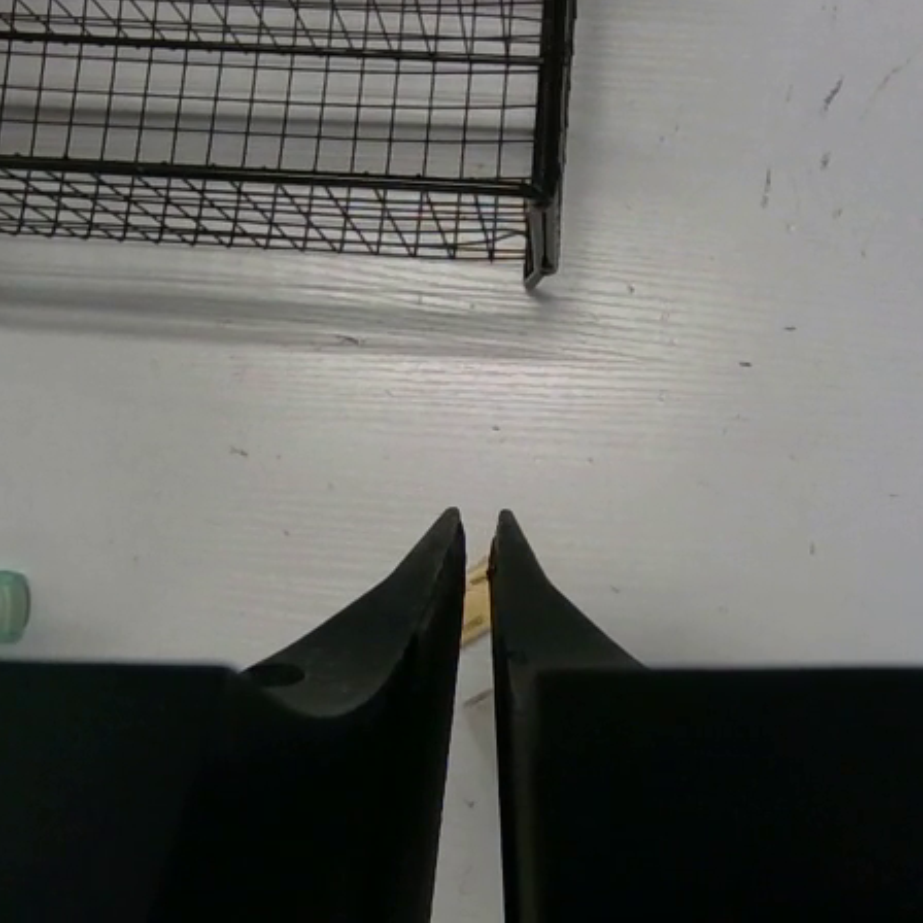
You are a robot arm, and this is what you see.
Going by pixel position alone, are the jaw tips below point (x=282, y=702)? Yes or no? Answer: No.
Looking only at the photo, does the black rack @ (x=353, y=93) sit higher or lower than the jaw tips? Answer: The black rack @ (x=353, y=93) is higher in the photo.
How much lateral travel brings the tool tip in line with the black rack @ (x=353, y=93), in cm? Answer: Best guess: 5.8 centimetres to the left.
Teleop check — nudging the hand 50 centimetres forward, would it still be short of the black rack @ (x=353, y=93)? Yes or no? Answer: No.
